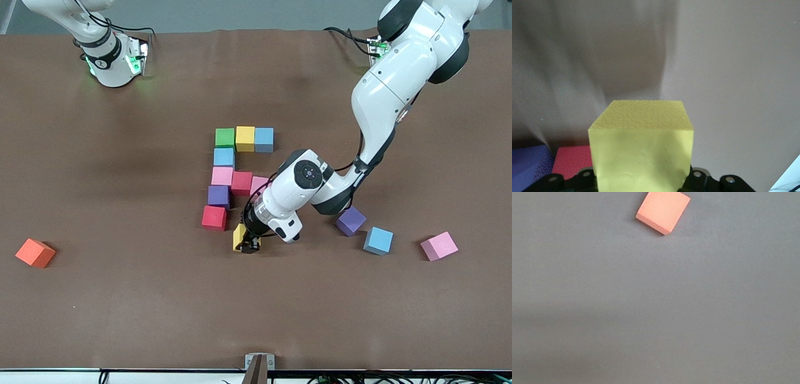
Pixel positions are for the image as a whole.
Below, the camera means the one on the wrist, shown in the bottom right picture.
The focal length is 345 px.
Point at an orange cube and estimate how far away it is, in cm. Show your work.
Location: (663, 206)
Opposite edges: (644, 197), (680, 217)
Apparent span = √((680 - 644)² + (217 - 197)²) = 41 px
Actual span ≈ 6.4 cm
Distance from the camera = focal length × actual span / apparent span = 345 × 6.4 / 41 = 53.9 cm
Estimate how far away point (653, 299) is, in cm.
62.2
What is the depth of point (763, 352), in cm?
62.9
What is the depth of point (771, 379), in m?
0.64
